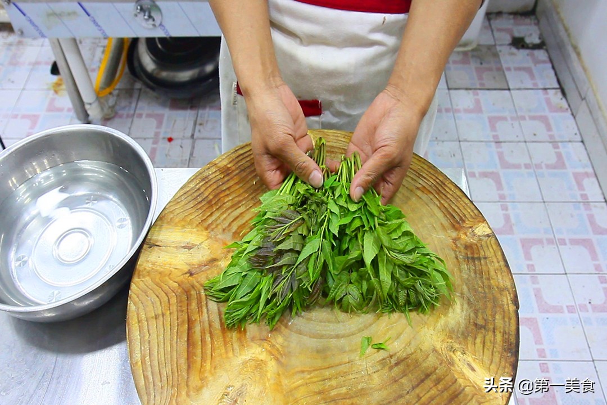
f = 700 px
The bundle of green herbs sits 83.4 cm from the camera.
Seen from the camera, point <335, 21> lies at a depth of 94.9 cm.
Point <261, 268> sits 84.0 cm from the camera.
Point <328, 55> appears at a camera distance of 98.1 cm.
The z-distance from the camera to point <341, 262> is 84.9 cm.
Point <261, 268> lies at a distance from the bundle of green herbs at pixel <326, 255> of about 8.1 cm.
